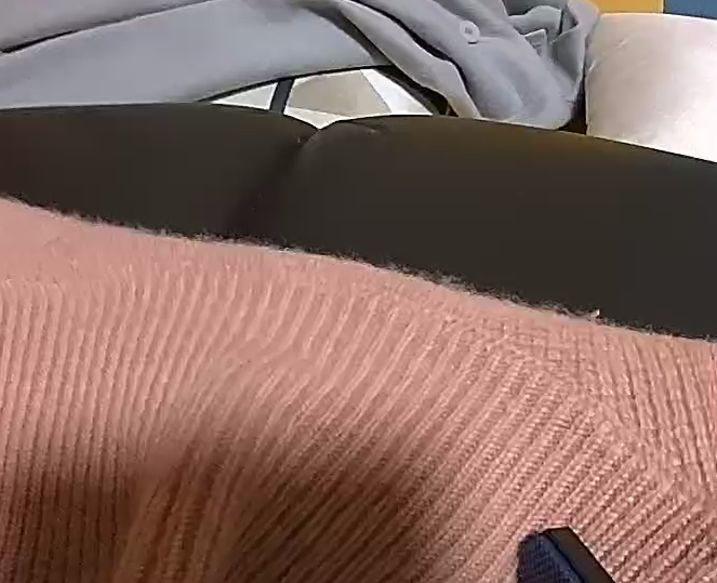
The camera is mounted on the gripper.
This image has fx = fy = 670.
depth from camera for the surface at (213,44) approx. 0.524 m
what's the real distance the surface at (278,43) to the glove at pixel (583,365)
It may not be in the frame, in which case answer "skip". skip
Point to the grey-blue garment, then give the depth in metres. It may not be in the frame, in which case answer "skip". (263,15), 0.528 m
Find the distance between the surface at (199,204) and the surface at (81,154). approx. 0.086 m
